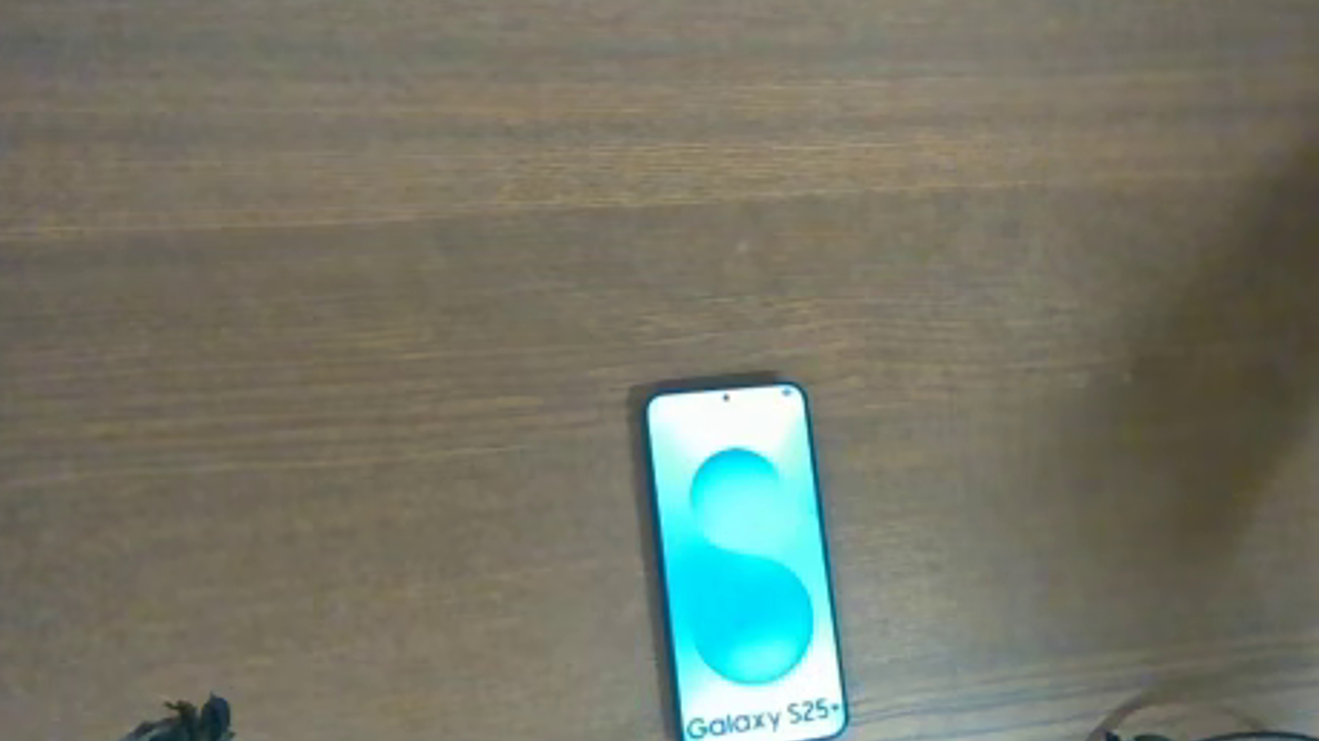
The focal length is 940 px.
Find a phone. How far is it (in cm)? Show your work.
Location: (742, 544)
Edges: (662, 577), (825, 557)
Span in pixels = √((825 - 662)² + (577 - 557)²) = 164 px
True span ≈ 7.3 cm
Distance = focal length × true span / span in pixels = 940 × 7.3 / 164 = 41.8 cm
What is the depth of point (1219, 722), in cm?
45.8
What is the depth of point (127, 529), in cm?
36.5
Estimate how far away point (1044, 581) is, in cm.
44.8
